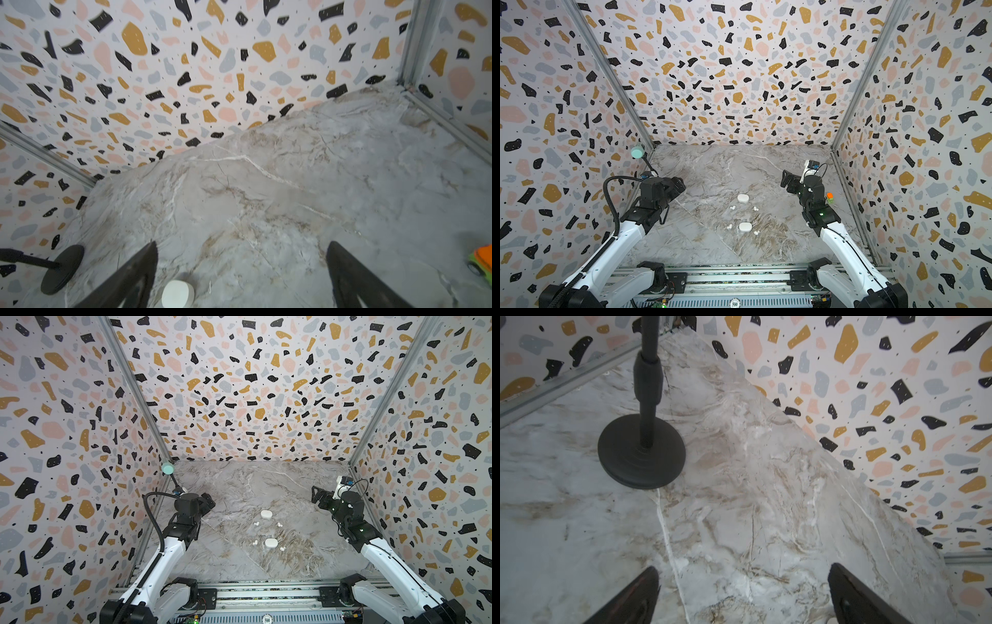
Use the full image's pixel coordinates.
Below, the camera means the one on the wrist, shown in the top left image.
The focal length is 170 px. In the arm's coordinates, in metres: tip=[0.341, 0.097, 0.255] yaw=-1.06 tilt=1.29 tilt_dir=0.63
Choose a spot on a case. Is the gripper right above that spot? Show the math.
Case: pixel (177, 295)
Going straight down, the gripper lands at: (305, 305)
Gap right in the image ~ -0.216 m
Gap up in the image ~ 0.022 m
Image right, in the arm's axes = (cos(yaw), sin(yaw)) = (cos(-1.06), sin(-1.06)) = (0.489, -0.872)
Image up, in the arm's axes = (-sin(yaw), cos(yaw)) = (0.872, 0.489)
Move = gap right * image right + gap up * image up = -0.216 * (0.489, -0.872) + 0.022 * (0.872, 0.489) = (-0.086, 0.199) m
Goal = tip + move = (0.341, 0.097) + (-0.086, 0.199) = (0.255, 0.296) m
Length of the move = sqrt((-0.086)**2 + 0.199**2) = 0.217 m
Lined up (within 0.02 m)? 0.217 >= 0.02, so no
